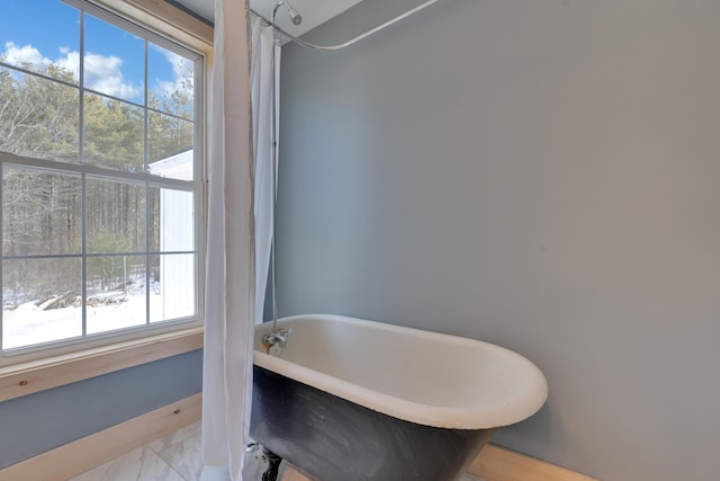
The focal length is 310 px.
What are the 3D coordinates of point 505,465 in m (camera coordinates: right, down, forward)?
(0.63, 0.98, 1.33)

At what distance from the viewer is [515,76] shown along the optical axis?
1.32 metres

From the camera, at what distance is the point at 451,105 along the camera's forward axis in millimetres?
1482

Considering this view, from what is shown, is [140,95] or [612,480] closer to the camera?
[612,480]

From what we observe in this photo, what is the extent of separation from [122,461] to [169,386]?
345 mm

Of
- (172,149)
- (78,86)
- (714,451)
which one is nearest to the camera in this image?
(714,451)

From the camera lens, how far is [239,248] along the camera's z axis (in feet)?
3.62

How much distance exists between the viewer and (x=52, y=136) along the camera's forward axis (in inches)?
55.0

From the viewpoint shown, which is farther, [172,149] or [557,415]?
[172,149]

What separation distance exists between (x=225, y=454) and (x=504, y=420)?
0.97 meters

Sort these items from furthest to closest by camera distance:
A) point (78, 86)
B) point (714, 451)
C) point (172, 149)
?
point (172, 149) > point (78, 86) > point (714, 451)

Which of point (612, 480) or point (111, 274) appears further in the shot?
point (111, 274)

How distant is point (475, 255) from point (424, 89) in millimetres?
873

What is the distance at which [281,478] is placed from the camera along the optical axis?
134 centimetres

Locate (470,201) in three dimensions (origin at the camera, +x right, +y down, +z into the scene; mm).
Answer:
(522, -186, 1438)

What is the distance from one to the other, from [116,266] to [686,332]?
2455 mm

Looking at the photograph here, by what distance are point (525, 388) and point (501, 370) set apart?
0.24 meters

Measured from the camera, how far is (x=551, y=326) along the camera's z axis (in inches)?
49.6

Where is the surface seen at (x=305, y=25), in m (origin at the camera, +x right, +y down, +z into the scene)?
(-0.35, -1.38, 1.96)

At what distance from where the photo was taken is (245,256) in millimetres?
1116

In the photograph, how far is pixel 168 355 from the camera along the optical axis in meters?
1.65

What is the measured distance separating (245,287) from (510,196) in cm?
116

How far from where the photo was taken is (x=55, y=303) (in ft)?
4.61
